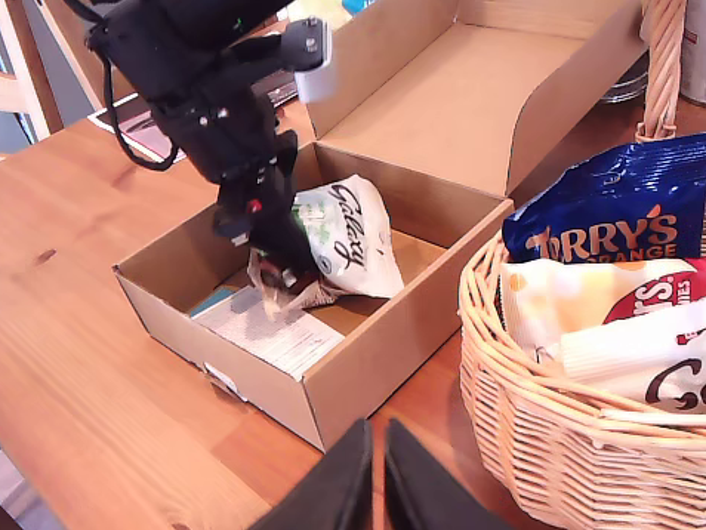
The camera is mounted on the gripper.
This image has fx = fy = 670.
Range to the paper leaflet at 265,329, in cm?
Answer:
48.3 centimetres
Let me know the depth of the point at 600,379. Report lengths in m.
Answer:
0.266 metres
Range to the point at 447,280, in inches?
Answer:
16.3 inches
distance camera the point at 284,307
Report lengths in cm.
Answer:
48.5 centimetres
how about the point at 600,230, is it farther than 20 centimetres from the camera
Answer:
yes
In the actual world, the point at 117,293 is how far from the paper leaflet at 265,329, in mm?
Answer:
151 millimetres
